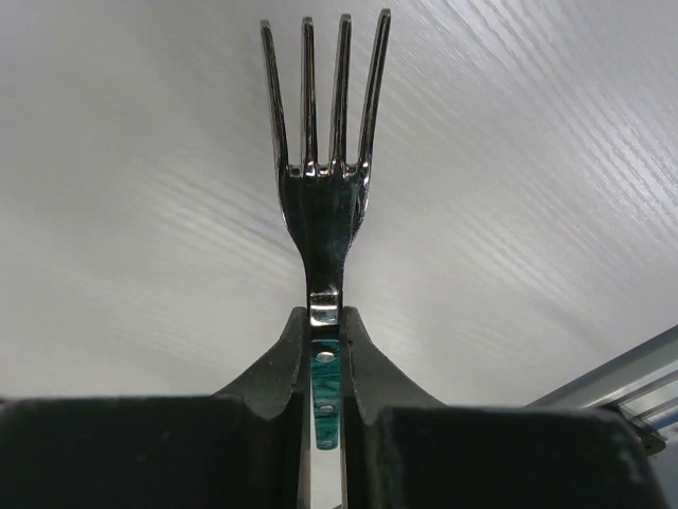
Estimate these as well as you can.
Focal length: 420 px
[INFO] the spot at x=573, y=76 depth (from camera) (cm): 12.2
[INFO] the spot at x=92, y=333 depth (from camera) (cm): 18.2
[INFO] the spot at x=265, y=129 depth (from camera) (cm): 12.7
